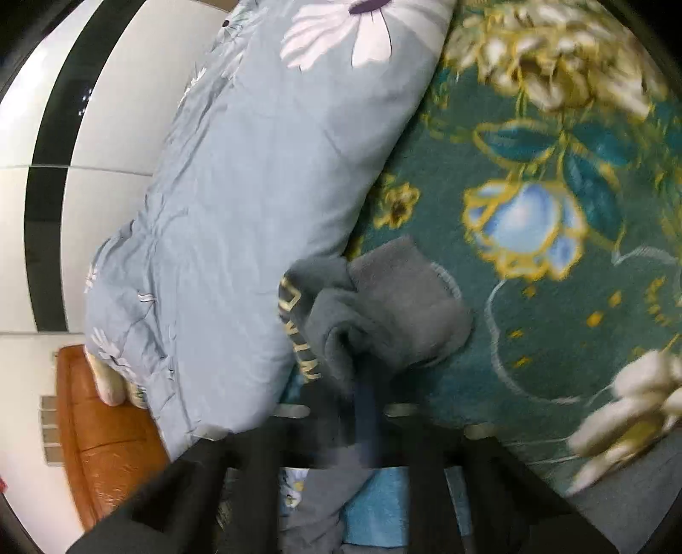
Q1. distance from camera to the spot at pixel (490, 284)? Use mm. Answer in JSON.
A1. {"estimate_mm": 143}

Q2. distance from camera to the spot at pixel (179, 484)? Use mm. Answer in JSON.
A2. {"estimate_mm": 48}

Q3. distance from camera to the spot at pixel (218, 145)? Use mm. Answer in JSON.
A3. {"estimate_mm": 327}

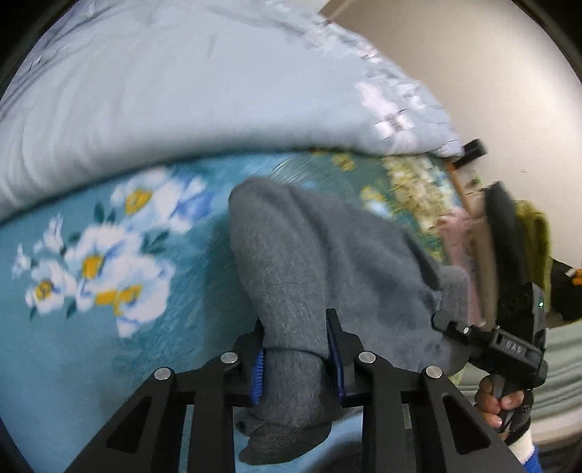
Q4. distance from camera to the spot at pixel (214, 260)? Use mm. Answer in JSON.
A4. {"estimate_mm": 187}

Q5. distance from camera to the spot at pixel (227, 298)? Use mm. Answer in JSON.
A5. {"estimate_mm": 184}

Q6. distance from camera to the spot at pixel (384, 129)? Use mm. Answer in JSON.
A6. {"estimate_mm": 337}

